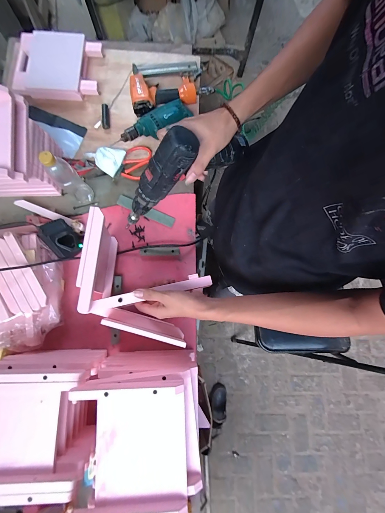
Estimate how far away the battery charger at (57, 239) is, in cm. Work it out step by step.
Endpoints: (47, 222), (76, 255)
Real size ~ 11.9 cm
Apparent size = sqrt((76 - 47)**2 + (255 - 222)**2) = 44 px
Focal length ~ 220 px
Distance = focal length * real size / apparent size = 220 * 11.9 / 44 = 59.5 cm
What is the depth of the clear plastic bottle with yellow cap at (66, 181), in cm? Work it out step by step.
Endpoints: (40, 152), (91, 202)
Real size ~ 18.1 cm
Apparent size = sqrt((91 - 40)**2 + (202 - 152)**2) = 71 px
Distance = focal length * real size / apparent size = 220 * 18.1 / 71 = 56.1 cm
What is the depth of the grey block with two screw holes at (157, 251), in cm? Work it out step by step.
Endpoints: (139, 251), (179, 251)
Real size ~ 11.5 cm
Apparent size = 179 - 139 = 40 px
Distance = focal length * real size / apparent size = 220 * 11.5 / 40 = 63.2 cm
